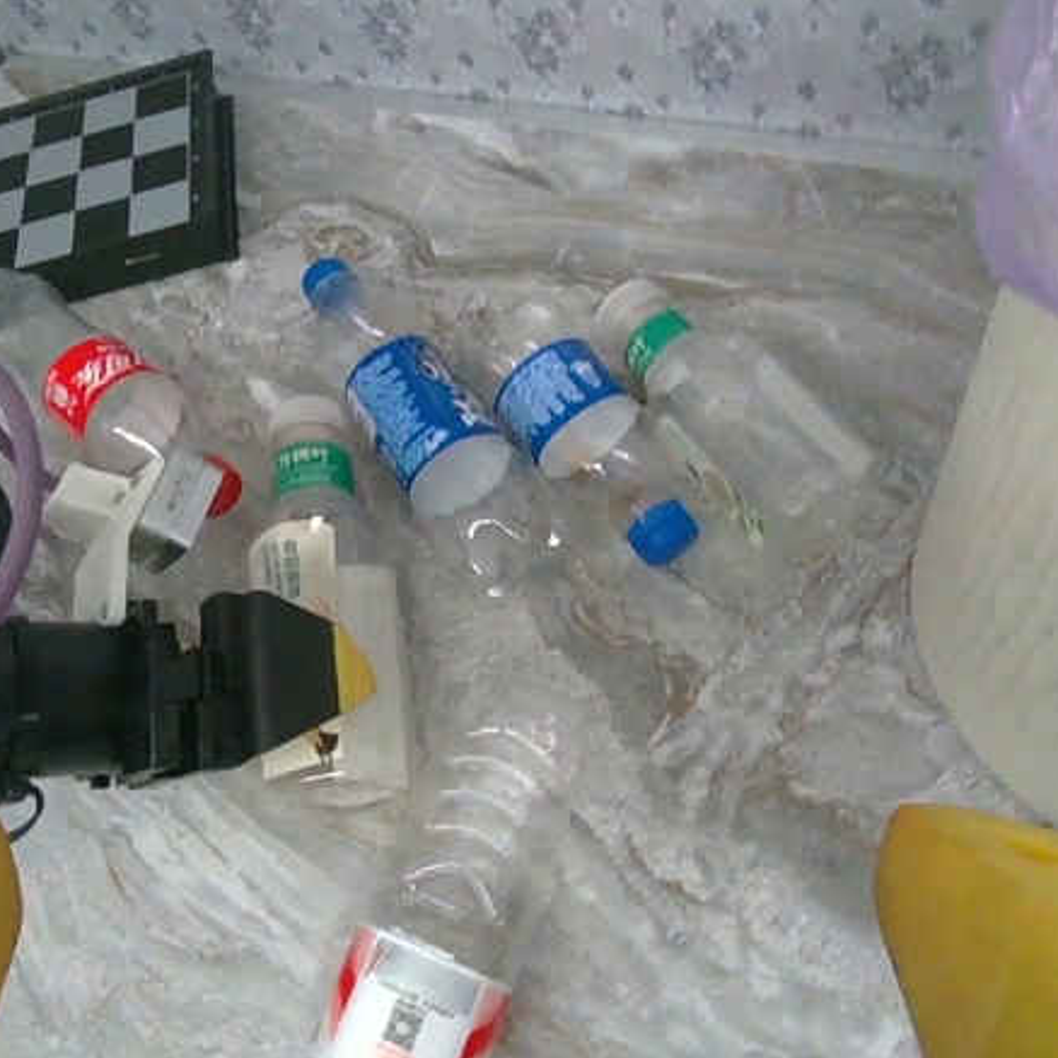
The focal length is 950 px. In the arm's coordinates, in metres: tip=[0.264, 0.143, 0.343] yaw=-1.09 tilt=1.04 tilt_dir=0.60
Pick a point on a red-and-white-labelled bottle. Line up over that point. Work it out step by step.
Red-and-white-labelled bottle: pixel (426, 1006)
Going straight down, the gripper lands at: (619, 1047)
Gap right in the picture ≈ -0.062 m
Gap up in the picture ≈ 0.011 m
Picture right, in the arm's axes = (cos(yaw), sin(yaw)) = (cos(-1.09), sin(-1.09)) = (0.462, -0.887)
Picture up, in the arm's axes = (-sin(yaw), cos(yaw)) = (0.887, 0.462)
Move = gap right × picture right + gap up × picture up = -0.062 × (0.462, -0.887) + 0.011 × (0.887, 0.462) = (-0.019, 0.060) m
Target = tip + move = (0.264, 0.143) + (-0.019, 0.060) = (0.245, 0.203) m
Distance to move = √((-0.019)² + 0.060²) = 0.063 m
Lined up before the move (within 0.02 m)? 0.063 ≥ 0.02, so no
